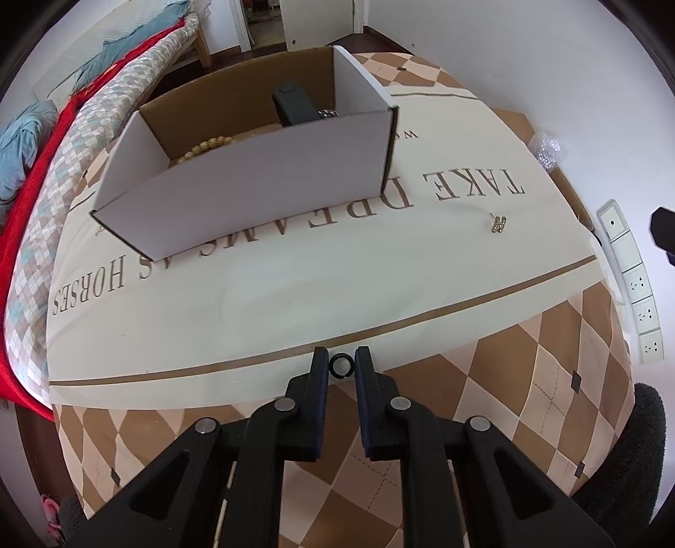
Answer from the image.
Question: How much more remote from the camera is point (403, 190) than point (263, 425)?
Options: 8.3 in | 4.2 in | 2.1 in
Answer: 4.2 in

Question: Please determine whether point (543, 211) is closer to the camera than point (460, 299).
Options: Yes | No
Answer: No

Question: Give the depth of point (202, 458) relative to the camera.
Options: 0.5 in | 1.9 in | 3.7 in | 1.0 in
Answer: 1.9 in

Question: Guess how far point (464, 263) is from the lens.
Options: 5.9 in | 3.0 in
Answer: 5.9 in

Question: depth of point (475, 268)
Options: 11.1 in | 5.9 in
Answer: 5.9 in

Question: what's the real distance point (475, 268) to point (460, 299)
Options: 1.9 in | 1.0 in | 6.8 in | 3.6 in
Answer: 1.0 in

